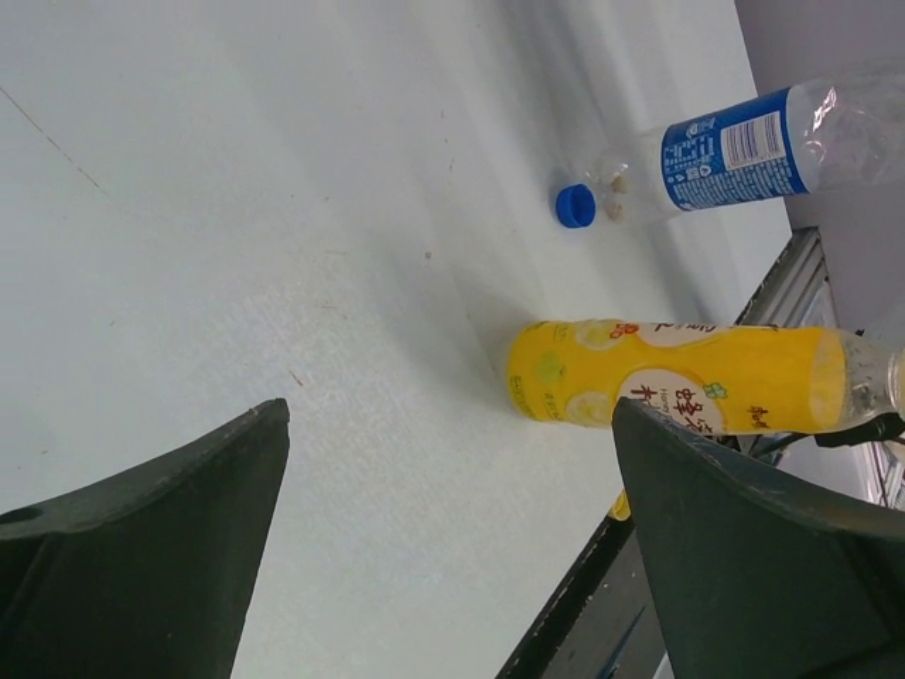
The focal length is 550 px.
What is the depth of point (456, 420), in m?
0.333
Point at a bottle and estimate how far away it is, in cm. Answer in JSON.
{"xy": [815, 135], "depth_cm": 29.6}
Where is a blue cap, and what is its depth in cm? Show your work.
Position in the image: (576, 205)
Opposite edges: (576, 184), (576, 227)
Apparent span = 227 - 184 = 43 px
Real span ≈ 3.0 cm
Distance = focal length · real span / apparent span = 550 · 3.0 / 43 = 38.4 cm
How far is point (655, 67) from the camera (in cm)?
48.5
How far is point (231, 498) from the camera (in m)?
0.111
